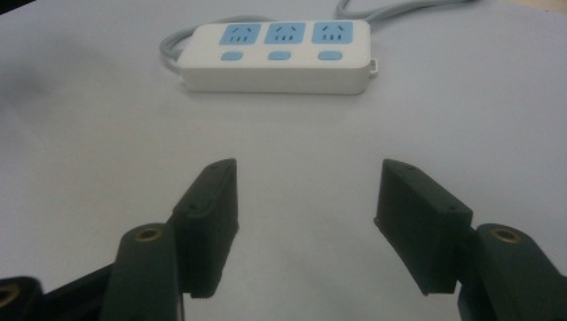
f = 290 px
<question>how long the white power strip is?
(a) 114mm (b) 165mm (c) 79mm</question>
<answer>b</answer>
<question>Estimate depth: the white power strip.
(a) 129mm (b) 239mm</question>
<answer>b</answer>
